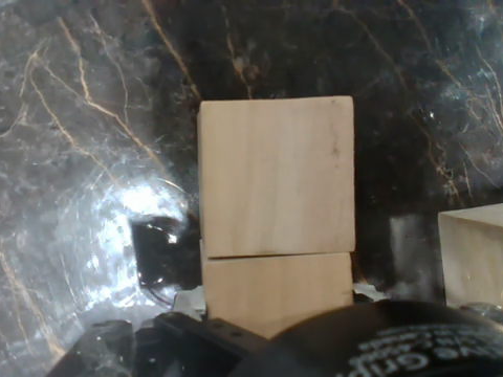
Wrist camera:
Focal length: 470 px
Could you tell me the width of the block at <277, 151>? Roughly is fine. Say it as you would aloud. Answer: Fifty-nine millimetres
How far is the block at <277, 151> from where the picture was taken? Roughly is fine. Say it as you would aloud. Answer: One hundred eighty-two millimetres
